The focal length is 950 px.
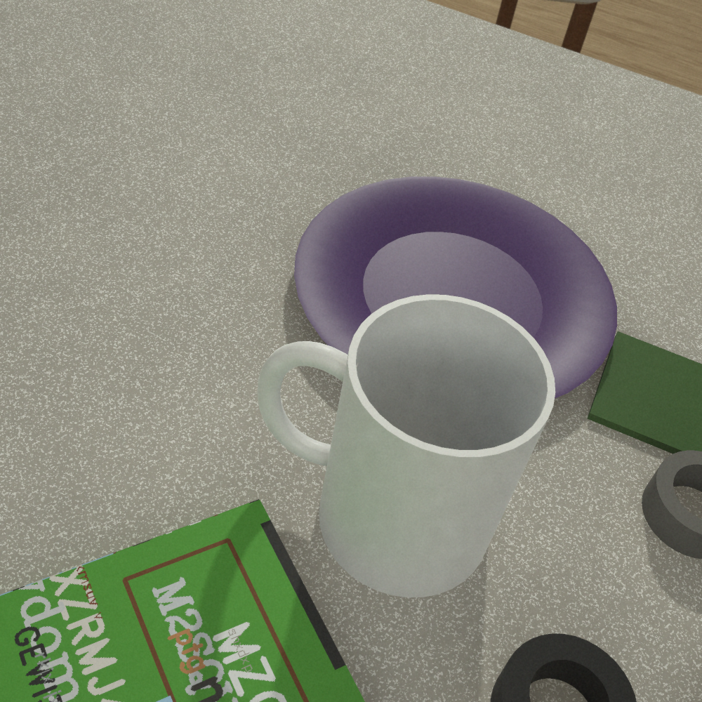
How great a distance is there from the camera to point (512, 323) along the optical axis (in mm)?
375

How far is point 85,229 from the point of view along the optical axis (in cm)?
53.1

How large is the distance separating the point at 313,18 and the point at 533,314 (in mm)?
320

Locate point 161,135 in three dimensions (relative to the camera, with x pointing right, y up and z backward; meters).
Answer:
(-0.119, 0.136, -0.595)

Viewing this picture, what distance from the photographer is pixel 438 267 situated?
541 millimetres

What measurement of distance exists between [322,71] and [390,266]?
20.0 centimetres

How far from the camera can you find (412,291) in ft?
1.73

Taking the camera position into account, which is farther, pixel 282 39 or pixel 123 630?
pixel 282 39

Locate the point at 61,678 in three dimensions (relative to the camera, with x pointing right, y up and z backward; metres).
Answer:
(-0.109, -0.123, -0.355)

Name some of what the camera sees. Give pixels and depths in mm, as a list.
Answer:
- plate (458,258): 549 mm

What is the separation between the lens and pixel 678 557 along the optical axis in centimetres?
43.9

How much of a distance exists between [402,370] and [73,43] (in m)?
0.39

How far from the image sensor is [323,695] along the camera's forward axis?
0.36 m

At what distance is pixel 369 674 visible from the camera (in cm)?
38.4

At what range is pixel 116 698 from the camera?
353mm

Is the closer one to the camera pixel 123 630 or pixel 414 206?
pixel 123 630

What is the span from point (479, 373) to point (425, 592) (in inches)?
3.81

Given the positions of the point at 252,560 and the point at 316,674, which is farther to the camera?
the point at 252,560
